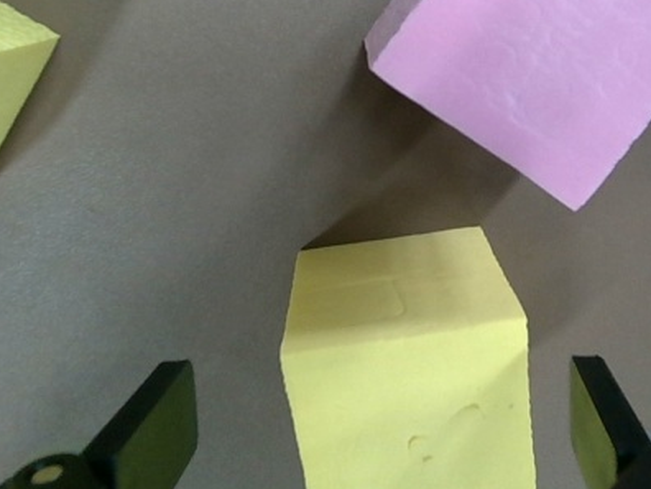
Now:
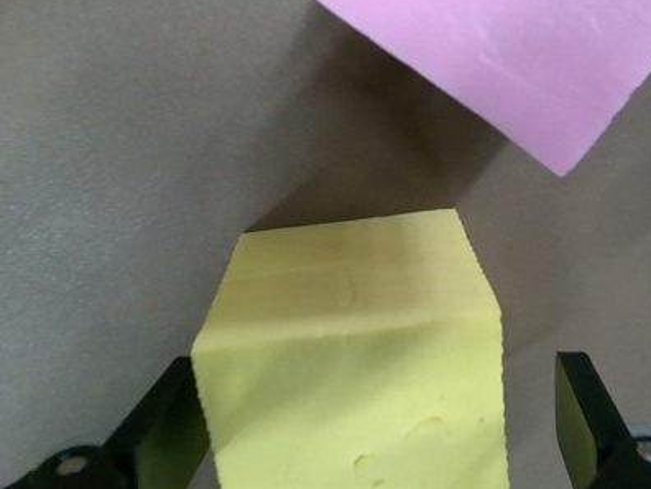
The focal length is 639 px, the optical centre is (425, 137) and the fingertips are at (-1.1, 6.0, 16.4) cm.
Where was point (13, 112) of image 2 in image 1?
[107, 153]
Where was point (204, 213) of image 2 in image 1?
[266, 234]
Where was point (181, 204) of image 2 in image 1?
[247, 228]
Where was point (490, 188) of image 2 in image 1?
[510, 207]
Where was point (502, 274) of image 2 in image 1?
[522, 280]
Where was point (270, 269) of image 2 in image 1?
[331, 283]
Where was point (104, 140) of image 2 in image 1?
[182, 175]
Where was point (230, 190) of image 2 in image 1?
[289, 214]
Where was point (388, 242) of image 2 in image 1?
[427, 258]
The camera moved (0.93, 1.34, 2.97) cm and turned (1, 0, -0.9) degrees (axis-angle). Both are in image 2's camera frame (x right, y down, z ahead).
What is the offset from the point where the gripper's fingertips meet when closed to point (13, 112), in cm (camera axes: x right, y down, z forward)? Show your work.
In image 1: (107, 153)
Lens distortion: small
With the camera's turn undone = (107, 153) rotated by (-1, 0, 0.9) degrees = (107, 159)
Shift in x = 107 - 13 = 94 px
Pixels from centre = 107 - 425 = -318 px
Depth = (focal length × move right - pixels from centre × move ahead) / shift = (639 × 0.93 - (-318) × 2.97) / 94 = (594.27 - (-944.46)) / 94 = 1538.73 / 94 = 16.4 cm
Right of the camera = (x - centre x) × depth / focal length = (13 - 425) × 16.4 / 639 = -10.6 cm
Down from the camera = (y - centre y) × depth / focal length = (112 - 137) × 16.4 / 639 = -0.6 cm
Offset = (right, down, depth) - fingertips = (-10.6, -0.6, 16.4) - (-1.1, 6.0, 16.4) = (-9.5, -6.6, 0.0) cm
Would closing now pinch that exact spot? no
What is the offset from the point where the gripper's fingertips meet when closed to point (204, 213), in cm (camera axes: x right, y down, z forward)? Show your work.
In image 1: (266, 234)
Lens distortion: small
With the camera's turn undone = (266, 234) rotated by (-1, 0, 0.9) degrees = (264, 243)
Shift in x = 264 - 204 = 60 px
Pixels from centre = 264 - 425 = -161 px
Depth = (focal length × move right - pixels from centre × move ahead) / shift = (639 × 0.93 - (-161) × 2.97) / 60 = (594.27 - (-478.17)) / 60 = 1072.44 / 60 = 17.9 cm
Right of the camera = (x - centre x) × depth / focal length = (204 - 425) × 17.9 / 639 = -6.2 cm
Down from the camera = (y - centre y) × depth / focal length = (213 - 137) × 17.9 / 639 = 2.1 cm
Offset = (right, down, depth) - fingertips = (-6.2, 2.1, 17.9) - (-1.1, 6.0, 16.4) = (-5.1, -3.9, 1.5) cm
Would closing now pinch that exact spot? no
